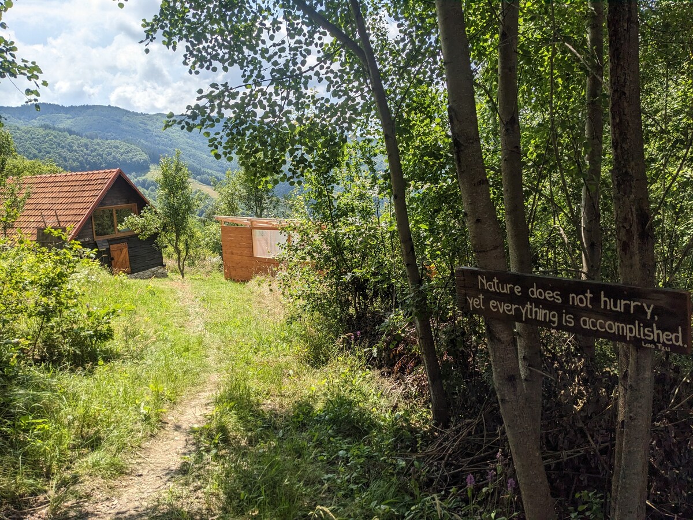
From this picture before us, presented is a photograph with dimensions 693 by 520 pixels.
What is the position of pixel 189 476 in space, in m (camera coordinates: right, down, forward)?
(-1.22, 1.68, 3.27)

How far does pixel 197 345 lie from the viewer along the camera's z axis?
6.84 m

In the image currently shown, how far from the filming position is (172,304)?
33.7 ft

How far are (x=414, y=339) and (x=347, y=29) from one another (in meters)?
3.37

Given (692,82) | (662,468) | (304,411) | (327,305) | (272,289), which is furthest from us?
(272,289)

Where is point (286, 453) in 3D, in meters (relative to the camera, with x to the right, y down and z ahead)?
(-0.50, 1.62, 3.51)

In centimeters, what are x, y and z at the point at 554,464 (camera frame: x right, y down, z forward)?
(139, 137, 281)

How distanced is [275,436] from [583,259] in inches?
125

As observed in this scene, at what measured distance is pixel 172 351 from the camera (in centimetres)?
619

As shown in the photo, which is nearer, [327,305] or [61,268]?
[61,268]

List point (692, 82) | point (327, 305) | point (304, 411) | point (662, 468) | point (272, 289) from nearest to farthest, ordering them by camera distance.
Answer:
1. point (662, 468)
2. point (692, 82)
3. point (304, 411)
4. point (327, 305)
5. point (272, 289)

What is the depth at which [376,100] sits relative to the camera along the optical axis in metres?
3.60

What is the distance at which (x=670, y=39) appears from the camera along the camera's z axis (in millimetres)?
3561

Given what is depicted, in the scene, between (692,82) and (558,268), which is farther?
(692,82)

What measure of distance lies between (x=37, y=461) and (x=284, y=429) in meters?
1.94

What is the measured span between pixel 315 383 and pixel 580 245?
316 centimetres

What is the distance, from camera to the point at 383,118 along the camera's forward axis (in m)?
3.61

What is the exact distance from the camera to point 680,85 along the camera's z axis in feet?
17.3

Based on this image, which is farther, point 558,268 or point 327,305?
point 327,305

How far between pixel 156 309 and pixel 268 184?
6325 mm

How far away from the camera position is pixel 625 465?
1.81 meters

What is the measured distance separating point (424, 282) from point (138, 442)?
2946 mm

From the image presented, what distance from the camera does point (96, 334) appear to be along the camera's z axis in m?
5.29
